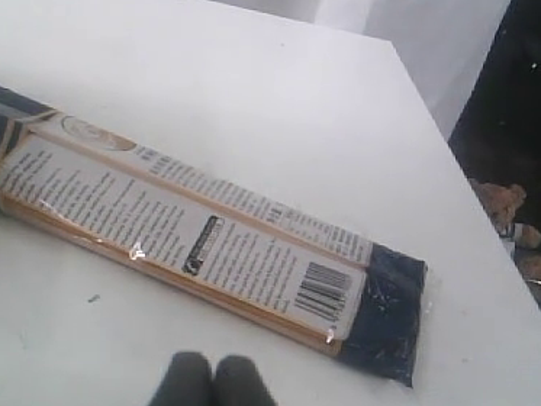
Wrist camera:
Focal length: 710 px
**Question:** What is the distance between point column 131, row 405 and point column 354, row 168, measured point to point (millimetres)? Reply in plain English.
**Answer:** Estimated: 273 mm.

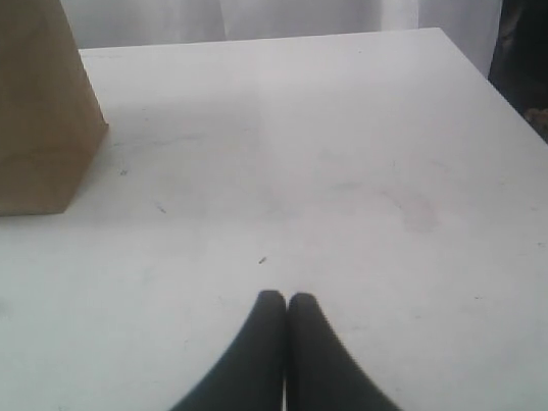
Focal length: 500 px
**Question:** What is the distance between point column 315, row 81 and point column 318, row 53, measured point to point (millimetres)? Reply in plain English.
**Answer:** Estimated: 92 mm.

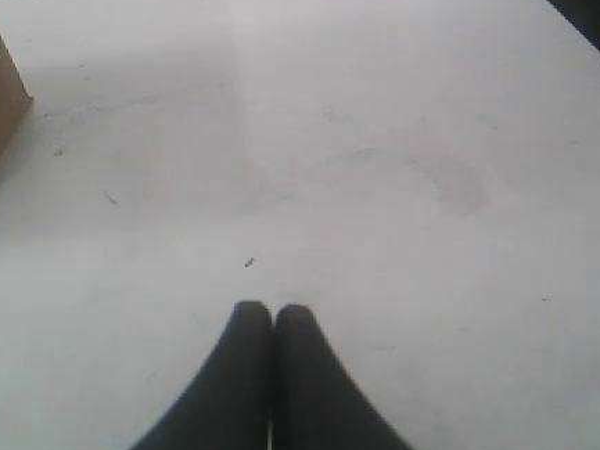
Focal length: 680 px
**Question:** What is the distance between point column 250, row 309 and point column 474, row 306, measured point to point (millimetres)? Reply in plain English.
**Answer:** Estimated: 102 mm.

